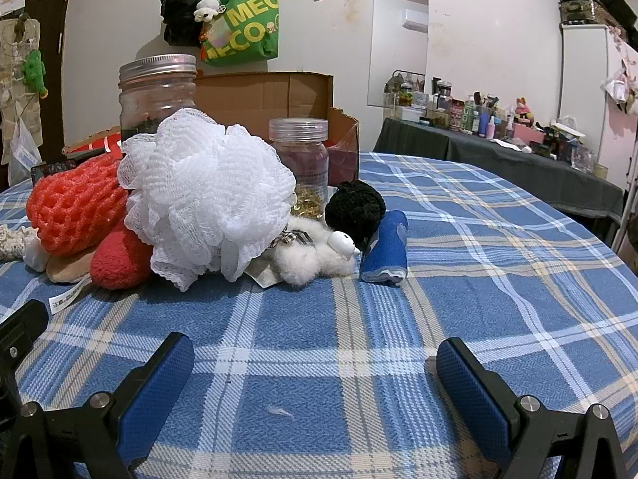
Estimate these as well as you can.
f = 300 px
> Across, is the blue cloth located at (x=383, y=261) bigger than 0.06 m? Reply YES or NO.
NO
